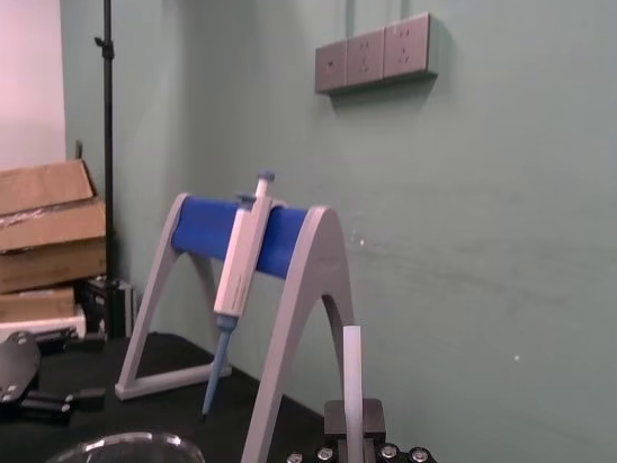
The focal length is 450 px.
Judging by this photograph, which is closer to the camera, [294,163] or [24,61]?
[294,163]

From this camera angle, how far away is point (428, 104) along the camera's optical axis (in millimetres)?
739

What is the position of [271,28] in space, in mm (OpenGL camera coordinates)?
(-83, 467, -1046)

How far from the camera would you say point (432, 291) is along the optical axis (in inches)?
28.99

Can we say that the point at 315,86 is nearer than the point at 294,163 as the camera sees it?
Yes

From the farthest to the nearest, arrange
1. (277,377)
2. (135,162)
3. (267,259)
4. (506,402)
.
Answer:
(135,162)
(506,402)
(267,259)
(277,377)

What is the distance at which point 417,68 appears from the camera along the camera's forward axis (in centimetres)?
70.7

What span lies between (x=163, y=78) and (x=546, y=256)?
130.5 cm

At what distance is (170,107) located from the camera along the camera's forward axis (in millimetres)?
1454

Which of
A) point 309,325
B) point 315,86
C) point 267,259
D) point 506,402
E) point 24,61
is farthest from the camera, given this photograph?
point 24,61

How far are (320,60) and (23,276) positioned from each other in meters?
1.416

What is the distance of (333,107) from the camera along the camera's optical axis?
90.3 centimetres

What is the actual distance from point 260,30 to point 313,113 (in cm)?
29.2

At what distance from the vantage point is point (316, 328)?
94.6 centimetres

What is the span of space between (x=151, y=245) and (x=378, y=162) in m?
1.059

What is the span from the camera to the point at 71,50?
88.88 inches

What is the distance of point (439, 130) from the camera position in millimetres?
722

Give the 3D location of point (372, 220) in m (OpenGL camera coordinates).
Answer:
(0.120, 0.021, -0.833)

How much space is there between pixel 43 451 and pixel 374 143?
2.196ft

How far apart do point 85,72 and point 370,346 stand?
1.972m

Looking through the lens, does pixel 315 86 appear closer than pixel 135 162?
Yes

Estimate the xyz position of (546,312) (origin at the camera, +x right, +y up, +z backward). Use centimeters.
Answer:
(33.2, -11.3, -59.8)

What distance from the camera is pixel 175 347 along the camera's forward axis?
0.781m
